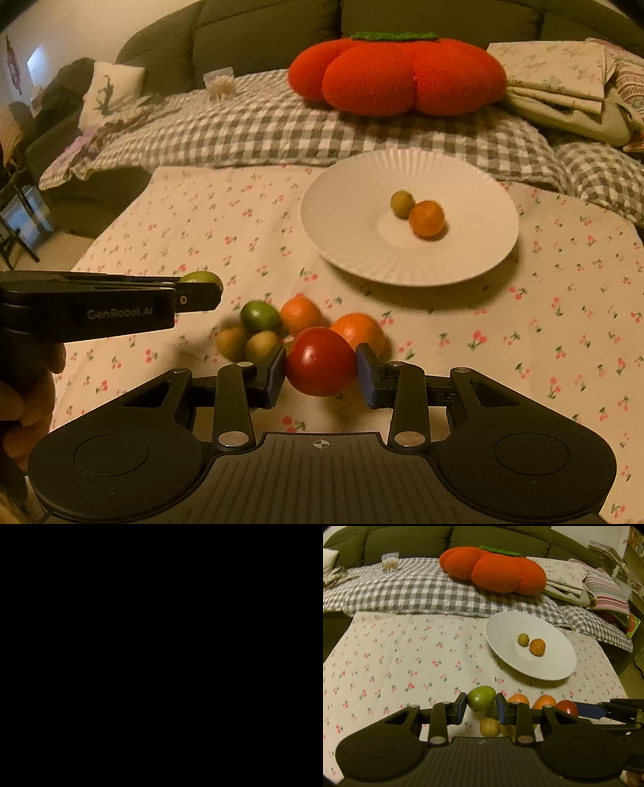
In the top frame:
If you measured straight from the surface at column 256, row 271 to the plate at column 475, row 258 with a ruler, what would you get? I need it in cm. Tell me briefly.
Roughly 20.3 cm.

What distance separates the surface at column 351, row 291 from the surface at column 197, row 213? I need it in cm. Tell me briefly.
Looks like 25.7 cm.

For this image, determine the depth of the surface at column 197, row 213. I need it in cm. Tell me briefly.
Close to 38.8 cm.

Is the surface at column 256, row 271 more remote from the camera than the plate at column 475, row 258? (yes/no)
yes

What margin of depth does the surface at column 351, row 291 have over the surface at column 441, row 396? I need it in cm. Answer in a sentence.
My estimate is 17.7 cm.

The surface at column 493, row 320 further away than the surface at column 322, row 213? (yes/no)
no

Estimate depth: the surface at column 477, row 362. I need it in cm. Answer in a sentence.
Its depth is about 19.9 cm.

Not the pixel distance, the real one: how far is the surface at column 477, row 362 from the surface at column 493, row 320? I need it in cm. Tell me briefly.
~4.2 cm

